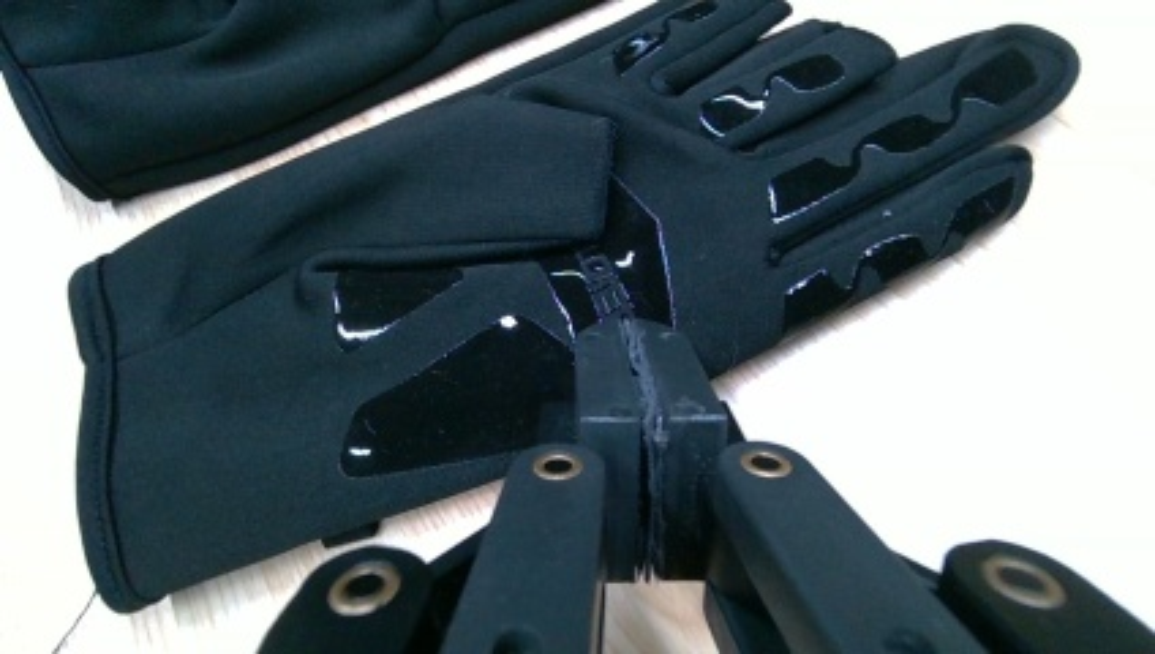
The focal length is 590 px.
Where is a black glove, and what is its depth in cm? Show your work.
Position in the image: (325, 331)
Opposite edges: (79, 454), (1050, 36)
Apparent size = sqrt((1050 - 79)^2 + (454 - 36)^2) = 1057 px
Real size: about 25.6 cm
Distance from the camera = focal length * real size / apparent size = 590 * 25.6 / 1057 = 14.3 cm
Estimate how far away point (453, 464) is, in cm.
12.3
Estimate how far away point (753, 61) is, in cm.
17.5
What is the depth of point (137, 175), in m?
0.190
